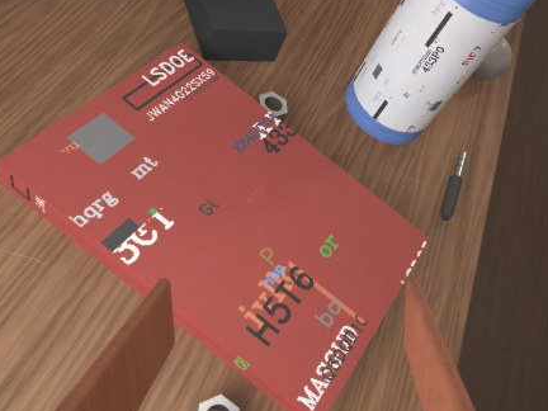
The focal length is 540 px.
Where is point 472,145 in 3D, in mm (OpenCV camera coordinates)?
(161, -49, 431)

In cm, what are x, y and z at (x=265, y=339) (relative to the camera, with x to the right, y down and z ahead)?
(-0.4, 6.7, 27.3)

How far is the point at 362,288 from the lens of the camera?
1.003 feet

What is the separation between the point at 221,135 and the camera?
0.330 meters

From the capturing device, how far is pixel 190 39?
38.9cm

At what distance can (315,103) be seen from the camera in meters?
0.397

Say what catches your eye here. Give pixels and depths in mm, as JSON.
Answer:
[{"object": "book", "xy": [225, 225], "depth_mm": 299}, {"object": "nut", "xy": [274, 104], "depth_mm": 377}, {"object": "plug", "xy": [453, 188], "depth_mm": 385}, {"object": "bottle", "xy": [452, 18], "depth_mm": 309}, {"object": "box", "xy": [218, 6], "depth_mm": 370}]

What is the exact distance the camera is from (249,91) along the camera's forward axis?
0.381 m

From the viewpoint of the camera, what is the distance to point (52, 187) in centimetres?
28.0

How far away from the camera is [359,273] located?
0.310m

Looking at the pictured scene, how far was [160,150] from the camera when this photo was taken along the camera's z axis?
12.24 inches
